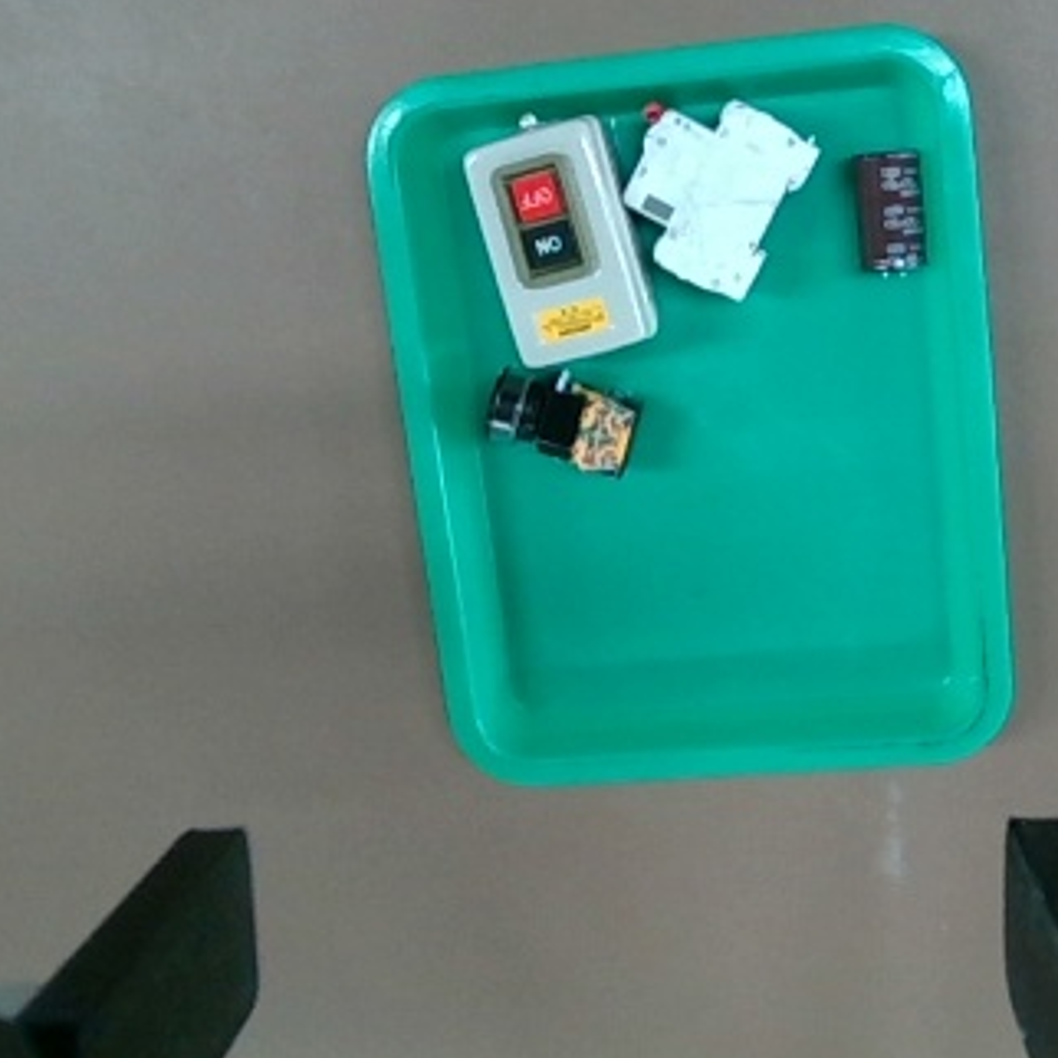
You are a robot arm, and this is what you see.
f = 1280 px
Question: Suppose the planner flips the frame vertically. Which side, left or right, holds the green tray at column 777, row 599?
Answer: right

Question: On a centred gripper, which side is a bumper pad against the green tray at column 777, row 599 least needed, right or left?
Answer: left

